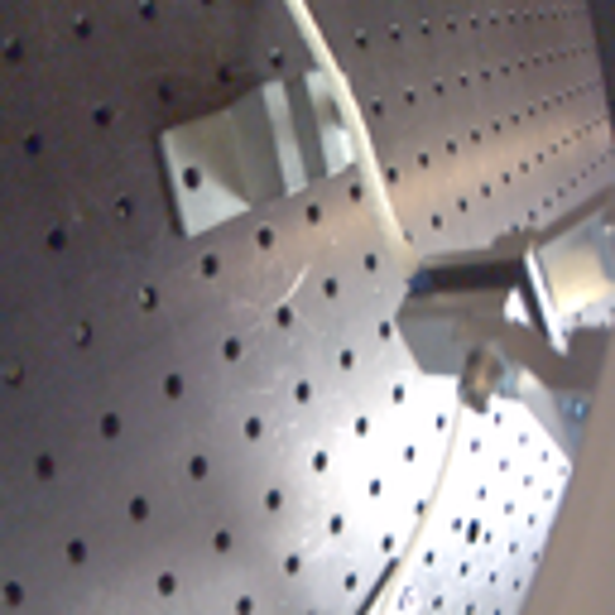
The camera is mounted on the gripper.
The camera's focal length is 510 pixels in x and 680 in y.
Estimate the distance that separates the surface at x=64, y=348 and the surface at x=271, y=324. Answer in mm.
78 millimetres.

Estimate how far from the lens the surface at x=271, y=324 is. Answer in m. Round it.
0.19 metres.

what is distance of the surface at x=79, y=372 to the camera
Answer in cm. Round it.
15 centimetres.

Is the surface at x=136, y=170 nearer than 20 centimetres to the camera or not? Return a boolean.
True

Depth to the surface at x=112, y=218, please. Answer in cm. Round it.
16 centimetres.

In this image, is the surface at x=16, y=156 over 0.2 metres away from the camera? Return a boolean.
False

